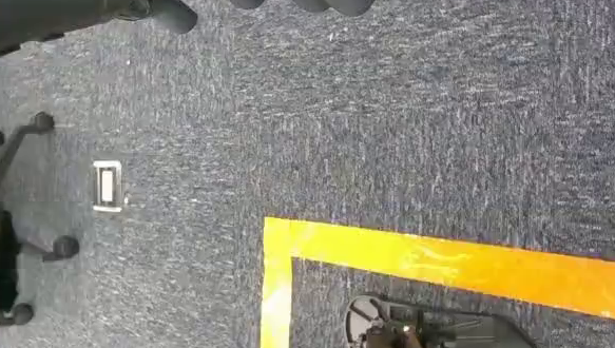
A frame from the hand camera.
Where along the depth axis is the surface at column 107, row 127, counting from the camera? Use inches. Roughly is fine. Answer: 38 in
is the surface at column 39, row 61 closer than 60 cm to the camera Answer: No
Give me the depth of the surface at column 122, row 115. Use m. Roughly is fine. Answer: 0.93 m
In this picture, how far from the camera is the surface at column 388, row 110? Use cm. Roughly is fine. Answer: 61 cm
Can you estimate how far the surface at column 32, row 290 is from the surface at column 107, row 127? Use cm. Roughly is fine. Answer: 55 cm
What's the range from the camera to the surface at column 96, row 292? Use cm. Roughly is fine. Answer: 99 cm
